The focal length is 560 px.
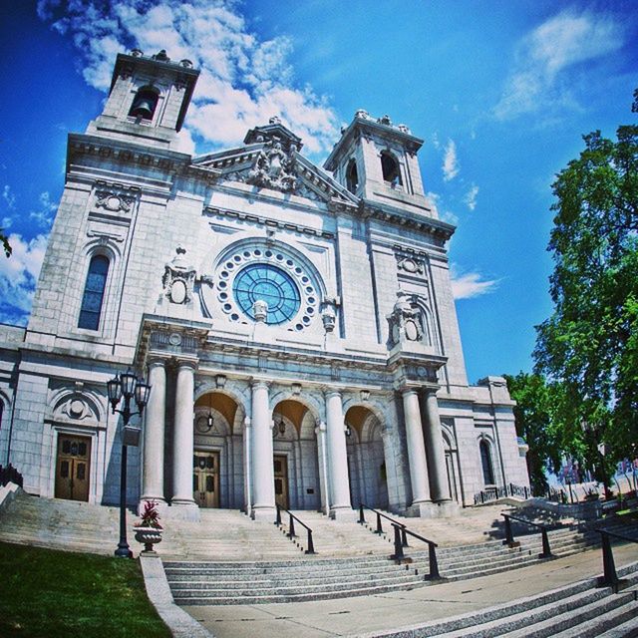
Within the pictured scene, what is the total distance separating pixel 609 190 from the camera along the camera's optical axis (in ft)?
75.0

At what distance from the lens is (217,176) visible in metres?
28.5

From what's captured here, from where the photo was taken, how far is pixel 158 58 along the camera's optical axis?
1251 inches

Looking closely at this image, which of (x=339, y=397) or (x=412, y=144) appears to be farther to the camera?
(x=412, y=144)

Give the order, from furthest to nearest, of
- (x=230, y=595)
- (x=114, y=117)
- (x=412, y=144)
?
(x=412, y=144), (x=114, y=117), (x=230, y=595)

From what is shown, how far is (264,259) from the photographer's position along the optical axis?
93.2ft

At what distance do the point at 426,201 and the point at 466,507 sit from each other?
60.9 feet

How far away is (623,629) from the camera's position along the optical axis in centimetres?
743

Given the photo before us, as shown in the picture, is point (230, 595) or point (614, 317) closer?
point (230, 595)

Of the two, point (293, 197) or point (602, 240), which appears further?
point (293, 197)

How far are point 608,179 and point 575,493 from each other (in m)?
30.0

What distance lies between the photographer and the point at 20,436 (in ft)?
65.8

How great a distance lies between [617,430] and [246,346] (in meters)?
13.1

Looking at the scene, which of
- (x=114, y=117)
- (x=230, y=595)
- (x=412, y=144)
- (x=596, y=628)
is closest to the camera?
(x=596, y=628)

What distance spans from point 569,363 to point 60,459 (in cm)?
1917

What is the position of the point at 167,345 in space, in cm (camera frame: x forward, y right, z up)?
(1958, -525, -92)

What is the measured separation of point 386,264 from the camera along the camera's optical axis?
3098 centimetres

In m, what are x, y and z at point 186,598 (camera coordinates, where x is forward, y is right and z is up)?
(10.64, -2.49, -5.28)

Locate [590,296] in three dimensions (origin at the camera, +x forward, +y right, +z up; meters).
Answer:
(21.91, 10.56, 0.87)

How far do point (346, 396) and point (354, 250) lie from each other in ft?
33.7

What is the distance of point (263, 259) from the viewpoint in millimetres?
28359

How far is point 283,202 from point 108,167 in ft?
29.0

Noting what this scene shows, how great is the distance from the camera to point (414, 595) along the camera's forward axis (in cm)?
1130
